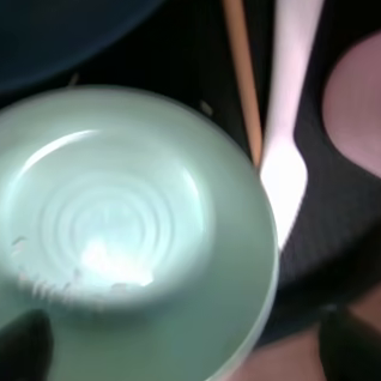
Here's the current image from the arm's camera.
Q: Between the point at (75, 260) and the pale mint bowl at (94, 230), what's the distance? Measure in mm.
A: 16
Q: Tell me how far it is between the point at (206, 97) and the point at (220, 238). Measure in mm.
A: 59
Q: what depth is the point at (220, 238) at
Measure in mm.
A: 163
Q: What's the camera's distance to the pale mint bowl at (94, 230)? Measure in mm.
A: 163
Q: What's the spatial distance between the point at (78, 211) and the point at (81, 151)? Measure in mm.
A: 25
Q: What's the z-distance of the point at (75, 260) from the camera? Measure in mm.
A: 165
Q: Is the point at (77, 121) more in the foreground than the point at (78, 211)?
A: yes
